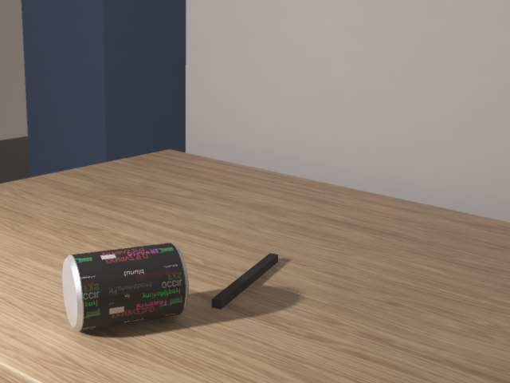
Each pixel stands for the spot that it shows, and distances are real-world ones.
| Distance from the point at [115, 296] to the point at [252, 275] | 0.198 metres |
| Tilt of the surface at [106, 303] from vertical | 0° |
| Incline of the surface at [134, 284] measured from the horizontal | 68° |
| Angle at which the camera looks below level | 15° |
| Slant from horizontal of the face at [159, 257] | 29° |
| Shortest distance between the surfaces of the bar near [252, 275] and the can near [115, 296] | 0.036 metres |
